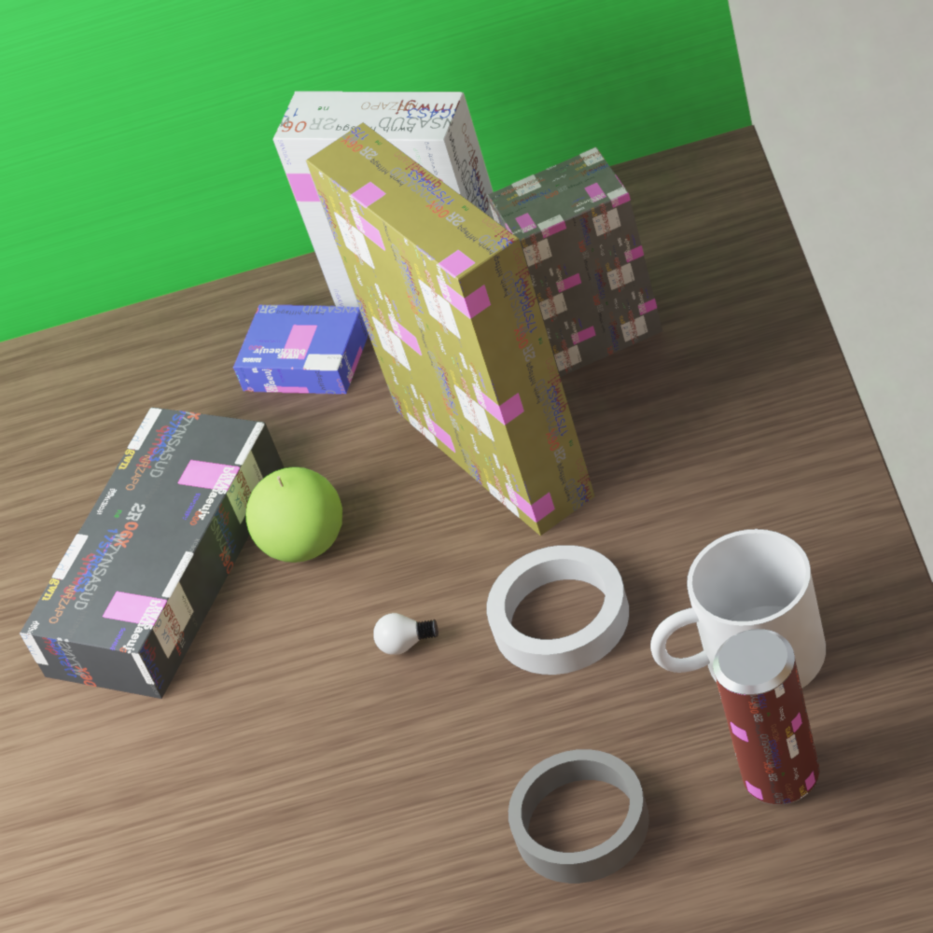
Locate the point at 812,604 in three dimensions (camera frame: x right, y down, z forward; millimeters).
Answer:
(238, 95, 1769)

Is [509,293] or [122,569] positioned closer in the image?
[509,293]

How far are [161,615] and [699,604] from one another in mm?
417

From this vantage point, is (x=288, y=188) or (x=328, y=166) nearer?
(x=328, y=166)

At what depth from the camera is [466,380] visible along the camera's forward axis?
187.7 centimetres

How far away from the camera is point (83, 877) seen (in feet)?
6.029

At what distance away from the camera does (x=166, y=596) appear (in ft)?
6.311

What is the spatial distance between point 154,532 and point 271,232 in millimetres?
461

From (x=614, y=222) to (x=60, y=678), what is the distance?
552 millimetres

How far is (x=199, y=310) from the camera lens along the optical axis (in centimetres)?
222.0

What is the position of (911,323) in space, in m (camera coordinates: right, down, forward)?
(0.548, -0.177, 3.163)

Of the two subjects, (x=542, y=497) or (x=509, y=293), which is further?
(x=542, y=497)

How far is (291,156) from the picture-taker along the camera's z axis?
2.036 meters

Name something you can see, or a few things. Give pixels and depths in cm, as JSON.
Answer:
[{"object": "mug", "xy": [748, 593], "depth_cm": 184.4}, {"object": "box", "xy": [301, 349], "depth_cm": 211.2}]

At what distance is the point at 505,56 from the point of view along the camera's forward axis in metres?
2.247

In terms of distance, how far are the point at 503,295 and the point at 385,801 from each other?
0.368 m

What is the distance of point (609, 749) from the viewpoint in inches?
71.10

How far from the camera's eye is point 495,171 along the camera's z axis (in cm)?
233.6
